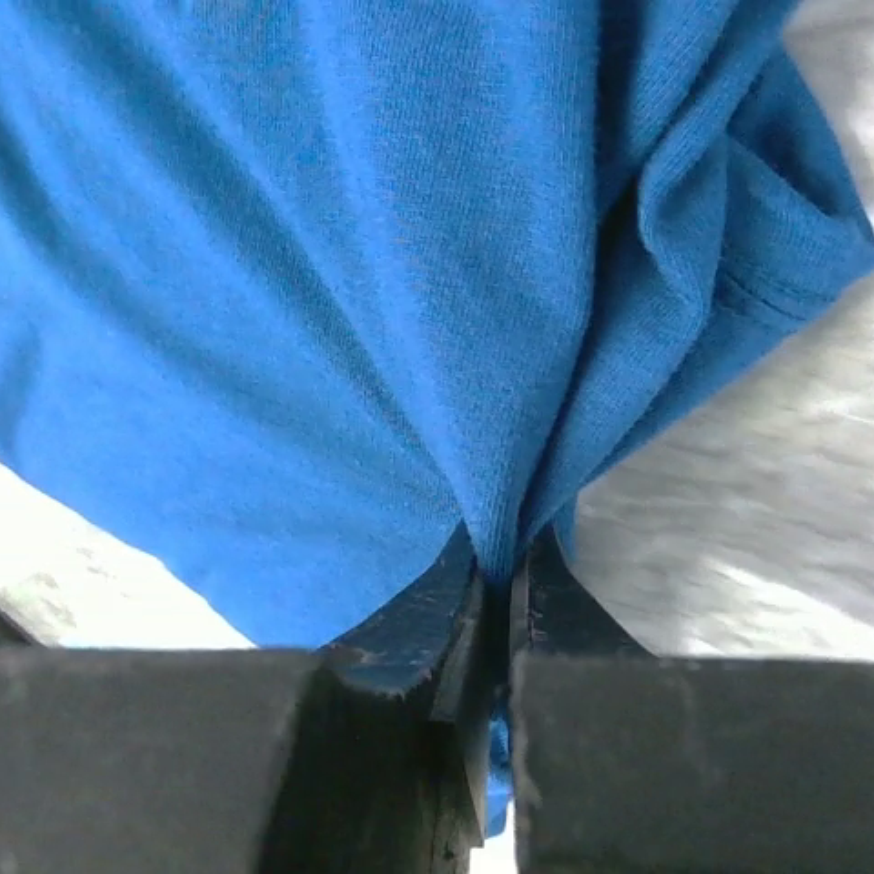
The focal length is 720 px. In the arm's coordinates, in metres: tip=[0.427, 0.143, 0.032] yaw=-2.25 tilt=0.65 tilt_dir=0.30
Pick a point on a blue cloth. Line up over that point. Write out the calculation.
Blue cloth: at (328, 281)
Spot straight below the gripper: (551, 483)
Gap right in the image ≈ -0.045 m
Gap up in the image ≈ 0.043 m
Image right, in the arm's axes = (cos(yaw), sin(yaw)) = (cos(-2.25), sin(-2.25)) = (-0.628, -0.778)
Image up, in the arm's axes = (-sin(yaw), cos(yaw)) = (0.778, -0.628)
Move = gap right * image right + gap up * image up = -0.045 * (-0.628, -0.778) + 0.043 * (0.778, -0.628) = (0.062, 0.008) m
Goal = tip + move = (0.427, 0.143) + (0.062, 0.008) = (0.489, 0.151) m
Distance to move = sqrt(0.062^2 + 0.008^2) = 0.063 m
Already lined up (within 0.02 m)? 0.063 >= 0.02, so no
